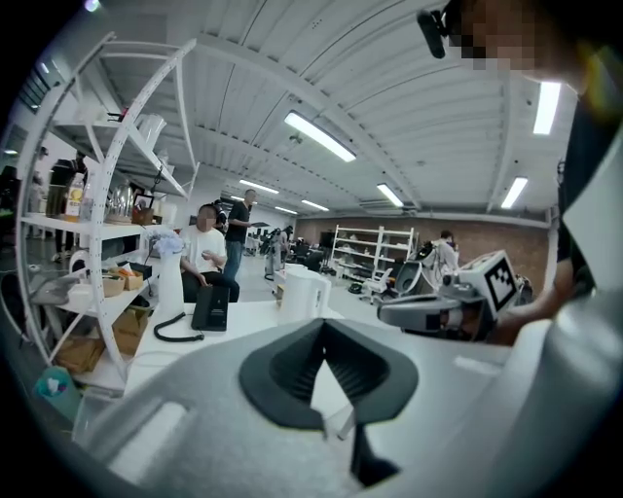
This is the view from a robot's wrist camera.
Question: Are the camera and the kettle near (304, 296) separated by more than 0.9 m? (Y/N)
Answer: N

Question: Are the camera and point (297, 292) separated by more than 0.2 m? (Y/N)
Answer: Y

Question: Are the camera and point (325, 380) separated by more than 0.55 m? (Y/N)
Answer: N

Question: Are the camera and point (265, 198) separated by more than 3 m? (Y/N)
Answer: Y

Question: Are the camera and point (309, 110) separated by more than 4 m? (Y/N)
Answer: N

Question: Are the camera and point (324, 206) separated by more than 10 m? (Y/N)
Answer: N

